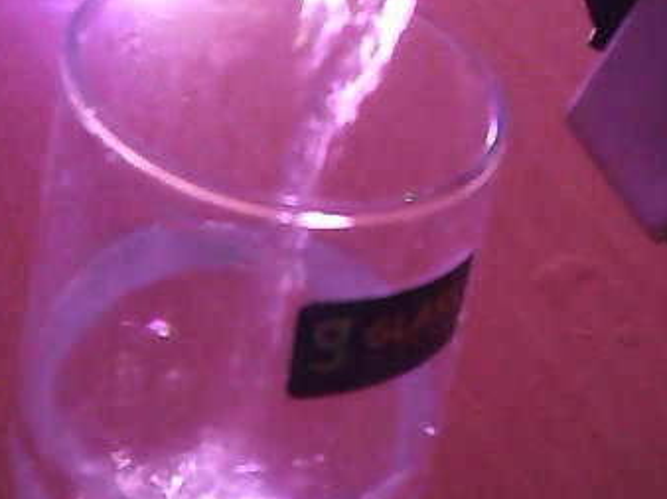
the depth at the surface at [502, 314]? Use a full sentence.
From the look of it, the surface at [502, 314] is 16.0 inches from the camera.
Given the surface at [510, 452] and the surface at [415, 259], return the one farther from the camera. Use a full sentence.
Between the surface at [510, 452] and the surface at [415, 259], the one lying at greater depth is the surface at [510, 452].
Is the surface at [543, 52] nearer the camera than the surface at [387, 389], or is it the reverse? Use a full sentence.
Weighing the surface at [543, 52] against the surface at [387, 389] for camera distance, the nearer is the surface at [387, 389].
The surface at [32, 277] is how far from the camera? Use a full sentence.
The surface at [32, 277] has a depth from the camera of 14.9 inches.
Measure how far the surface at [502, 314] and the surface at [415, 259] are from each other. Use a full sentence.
distance from the surface at [502, 314] to the surface at [415, 259] is roughly 12.2 inches
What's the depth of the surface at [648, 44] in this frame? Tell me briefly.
The surface at [648, 44] sits 4.6 inches from the camera.
